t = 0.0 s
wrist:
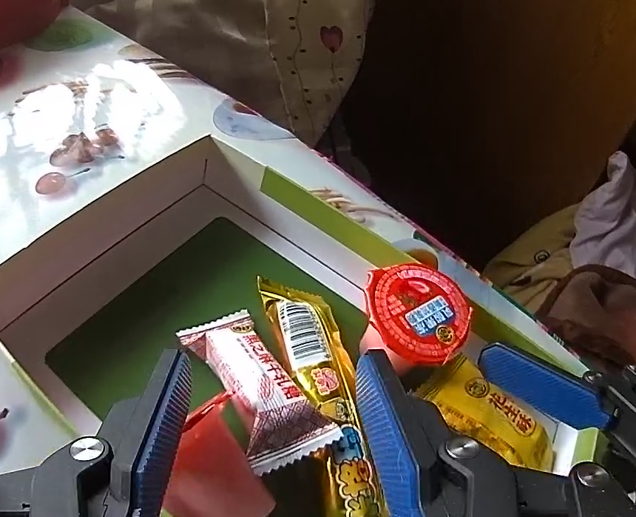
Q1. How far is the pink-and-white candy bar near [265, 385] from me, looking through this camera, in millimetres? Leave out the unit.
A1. 154

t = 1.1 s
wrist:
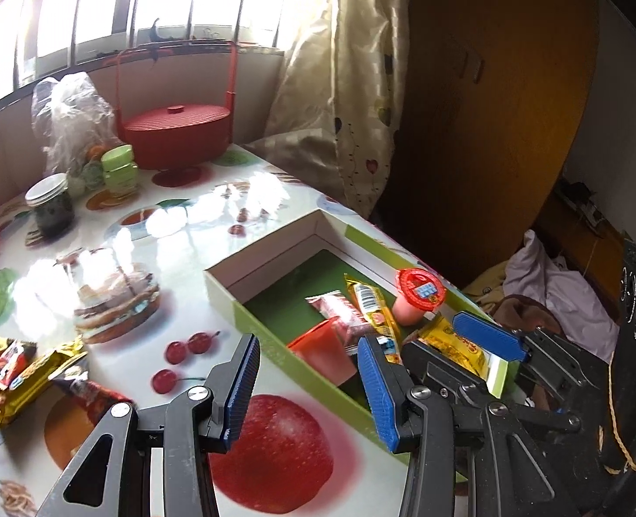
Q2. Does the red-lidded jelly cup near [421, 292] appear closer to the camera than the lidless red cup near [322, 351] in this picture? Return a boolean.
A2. false

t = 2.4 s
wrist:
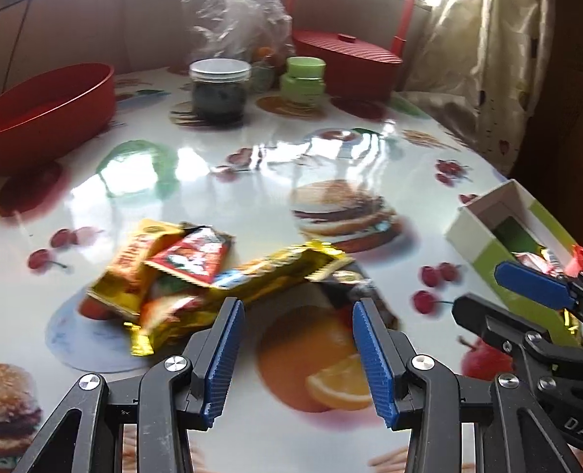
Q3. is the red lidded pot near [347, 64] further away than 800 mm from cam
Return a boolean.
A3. false

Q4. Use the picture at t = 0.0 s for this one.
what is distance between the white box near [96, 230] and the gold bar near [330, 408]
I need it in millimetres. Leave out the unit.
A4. 126

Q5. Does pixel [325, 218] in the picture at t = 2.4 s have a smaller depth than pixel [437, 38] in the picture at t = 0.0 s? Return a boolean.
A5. true

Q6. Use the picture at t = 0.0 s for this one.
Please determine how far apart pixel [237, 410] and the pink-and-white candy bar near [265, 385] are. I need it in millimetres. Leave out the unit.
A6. 13

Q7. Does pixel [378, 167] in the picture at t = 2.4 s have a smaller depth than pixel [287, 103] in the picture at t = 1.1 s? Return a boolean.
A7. true

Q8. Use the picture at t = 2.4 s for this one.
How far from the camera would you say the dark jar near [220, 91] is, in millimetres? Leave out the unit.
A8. 303

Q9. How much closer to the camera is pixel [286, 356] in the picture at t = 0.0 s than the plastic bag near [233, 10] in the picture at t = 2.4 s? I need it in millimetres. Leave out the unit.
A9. 136

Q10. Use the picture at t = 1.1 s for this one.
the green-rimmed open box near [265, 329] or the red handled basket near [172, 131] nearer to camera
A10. green-rimmed open box

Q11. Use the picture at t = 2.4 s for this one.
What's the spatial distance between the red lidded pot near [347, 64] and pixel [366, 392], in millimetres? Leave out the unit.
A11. 431

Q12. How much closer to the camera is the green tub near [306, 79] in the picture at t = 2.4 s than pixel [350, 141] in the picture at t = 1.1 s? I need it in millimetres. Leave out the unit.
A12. 300

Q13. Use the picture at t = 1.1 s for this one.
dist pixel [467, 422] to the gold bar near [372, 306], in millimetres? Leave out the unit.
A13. 152

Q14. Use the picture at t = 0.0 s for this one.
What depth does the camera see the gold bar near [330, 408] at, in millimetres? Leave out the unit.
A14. 159

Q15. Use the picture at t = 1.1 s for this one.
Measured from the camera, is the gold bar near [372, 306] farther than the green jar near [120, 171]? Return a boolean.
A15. false

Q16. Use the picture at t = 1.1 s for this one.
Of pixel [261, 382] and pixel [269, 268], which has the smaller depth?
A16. pixel [261, 382]

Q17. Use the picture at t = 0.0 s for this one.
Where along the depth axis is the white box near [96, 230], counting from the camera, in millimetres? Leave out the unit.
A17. 185

